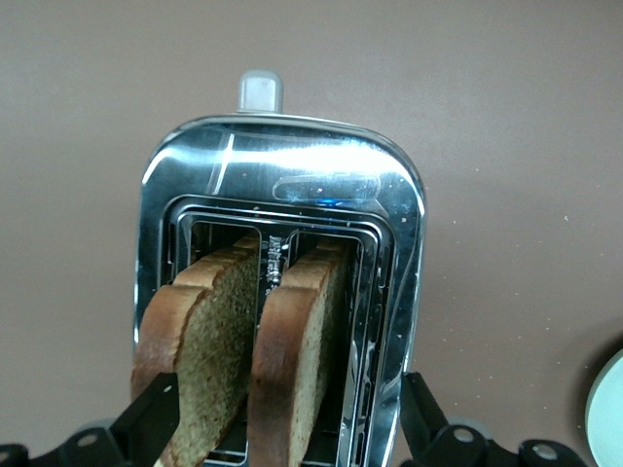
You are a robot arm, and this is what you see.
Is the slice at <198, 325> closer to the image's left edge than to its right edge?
Yes.
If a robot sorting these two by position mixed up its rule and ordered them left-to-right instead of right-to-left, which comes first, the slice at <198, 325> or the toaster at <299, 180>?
The slice.
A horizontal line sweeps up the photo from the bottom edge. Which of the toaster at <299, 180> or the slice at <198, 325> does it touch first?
The slice.
